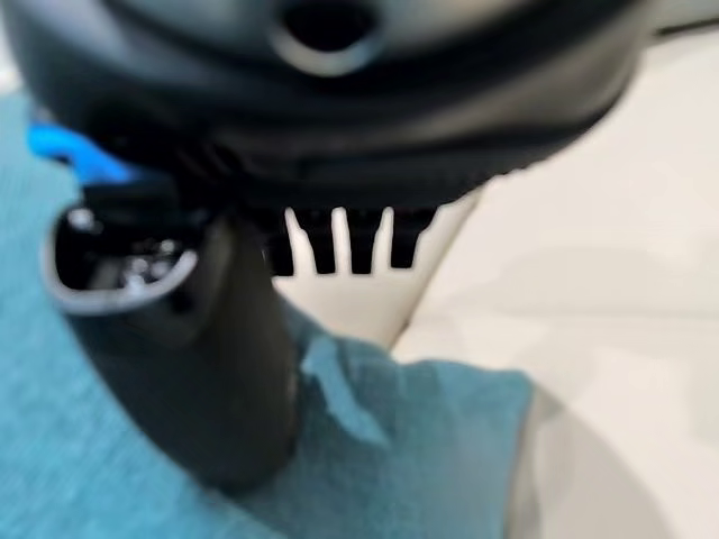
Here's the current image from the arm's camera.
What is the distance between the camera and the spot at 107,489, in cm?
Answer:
Roughly 9.2 cm from the viewpoint.
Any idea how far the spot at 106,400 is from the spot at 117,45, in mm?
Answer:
I get 101 mm.
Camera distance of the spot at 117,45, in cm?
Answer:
Somewhere near 4.0 cm.
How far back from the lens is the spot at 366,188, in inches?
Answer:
Estimated at 2.6 in.
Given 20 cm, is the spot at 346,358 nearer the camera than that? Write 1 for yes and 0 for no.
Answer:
1
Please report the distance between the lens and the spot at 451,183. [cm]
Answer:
It's roughly 6.7 cm from the lens.
